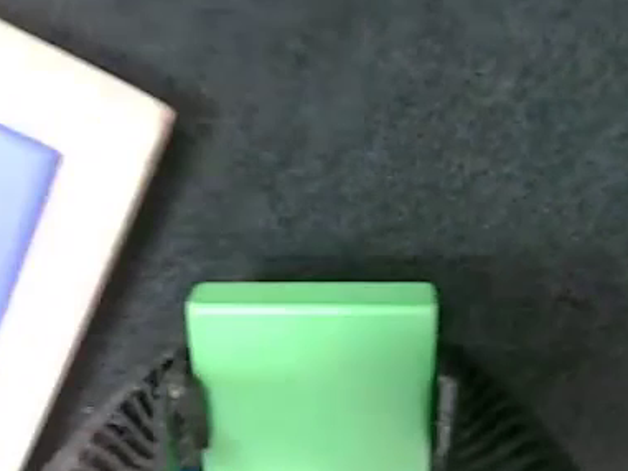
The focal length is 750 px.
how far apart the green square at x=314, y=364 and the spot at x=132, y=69 The distance is about 5.2 centimeters.
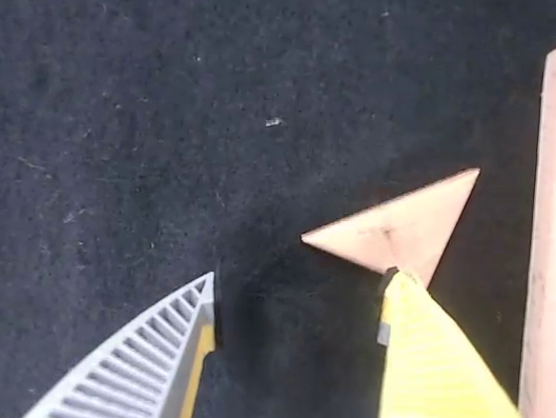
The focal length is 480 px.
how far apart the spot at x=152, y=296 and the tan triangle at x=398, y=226 The distance is about 6.9 centimeters.
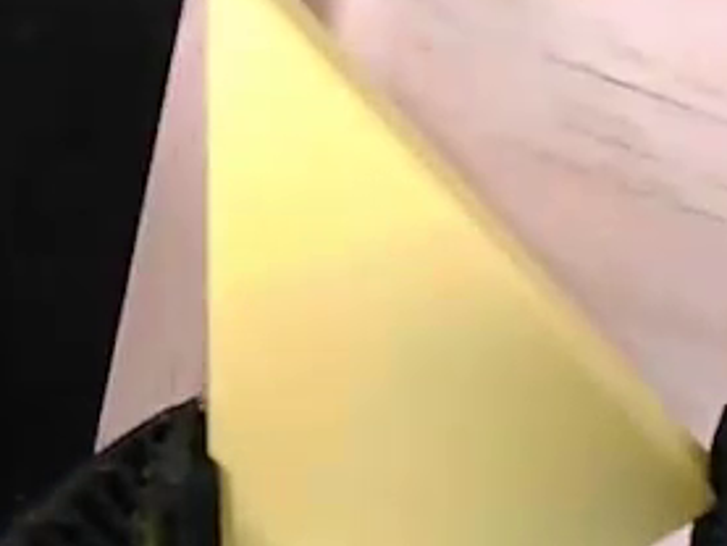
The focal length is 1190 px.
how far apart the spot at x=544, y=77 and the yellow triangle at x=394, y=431 The distance is about 3.9 centimeters.
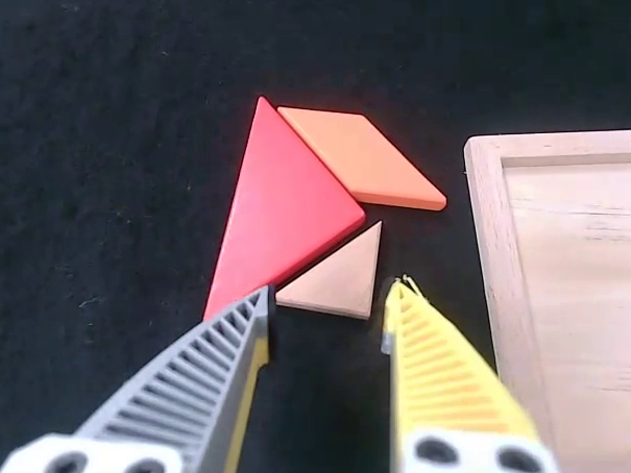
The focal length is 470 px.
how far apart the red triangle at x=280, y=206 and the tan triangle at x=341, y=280 The distance is about 3.4 centimeters.
